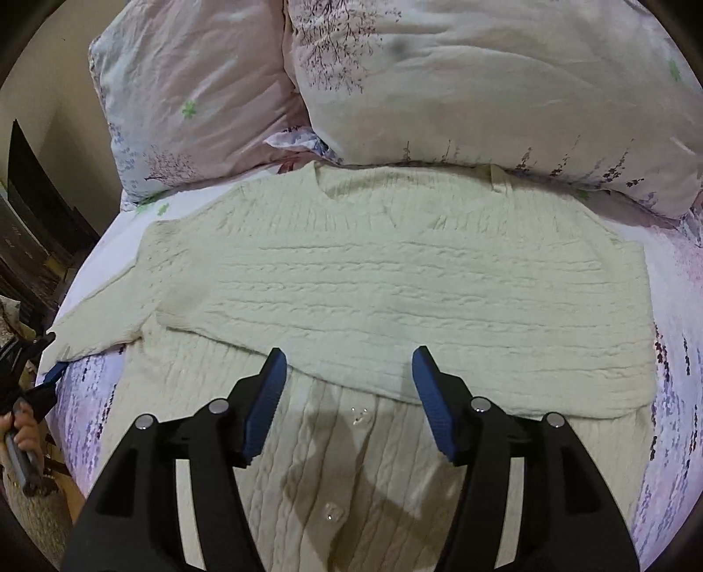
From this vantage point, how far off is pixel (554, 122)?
14.1 cm
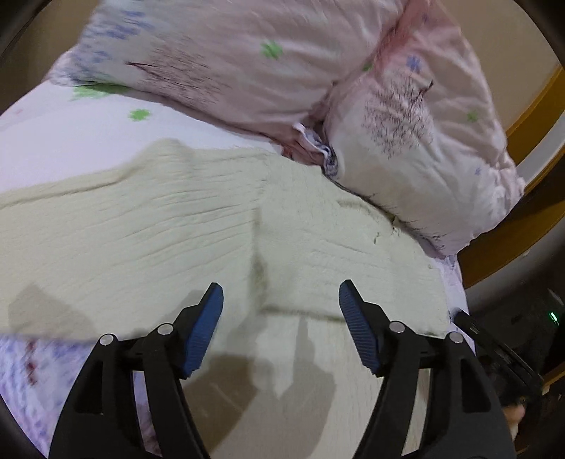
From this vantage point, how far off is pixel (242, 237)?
18.4 cm
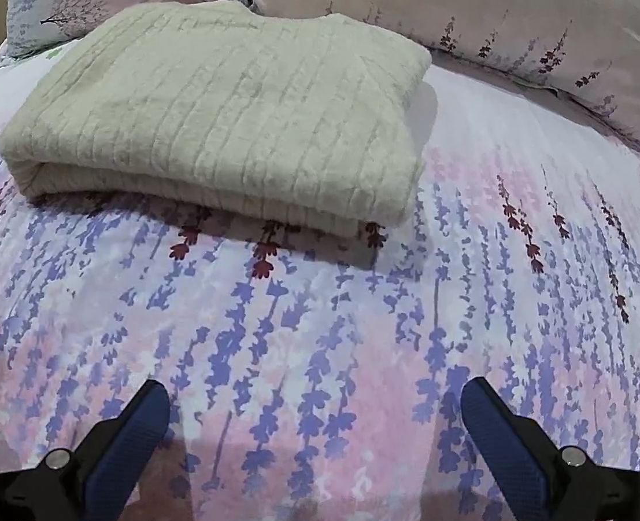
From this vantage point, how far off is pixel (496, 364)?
13.3 cm
